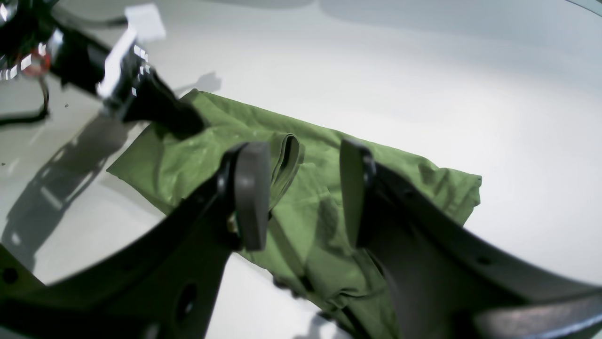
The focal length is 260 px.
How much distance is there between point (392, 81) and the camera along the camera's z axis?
377 millimetres

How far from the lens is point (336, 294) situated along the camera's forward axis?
257 mm

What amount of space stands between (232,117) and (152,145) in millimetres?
116

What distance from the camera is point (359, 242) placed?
9.3 centimetres

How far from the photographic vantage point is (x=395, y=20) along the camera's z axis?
0.428m

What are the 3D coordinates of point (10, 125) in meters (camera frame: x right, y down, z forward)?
(-0.452, -0.068, 0.390)

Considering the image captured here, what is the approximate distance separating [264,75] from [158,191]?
0.740 ft

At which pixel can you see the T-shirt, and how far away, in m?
[320, 197], 0.305 m

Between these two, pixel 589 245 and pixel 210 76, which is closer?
pixel 589 245

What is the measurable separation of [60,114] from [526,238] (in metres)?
0.650

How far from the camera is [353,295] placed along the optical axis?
0.253 metres

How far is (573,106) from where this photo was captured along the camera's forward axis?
1.133 ft

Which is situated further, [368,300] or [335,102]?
[335,102]

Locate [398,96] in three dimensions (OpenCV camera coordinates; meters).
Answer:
(0.137, -0.104, 0.366)

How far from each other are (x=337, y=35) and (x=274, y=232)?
0.331m

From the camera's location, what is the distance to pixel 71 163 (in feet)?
1.180

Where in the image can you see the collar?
(287, 157)

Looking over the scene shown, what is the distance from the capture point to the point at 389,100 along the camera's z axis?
0.365 meters
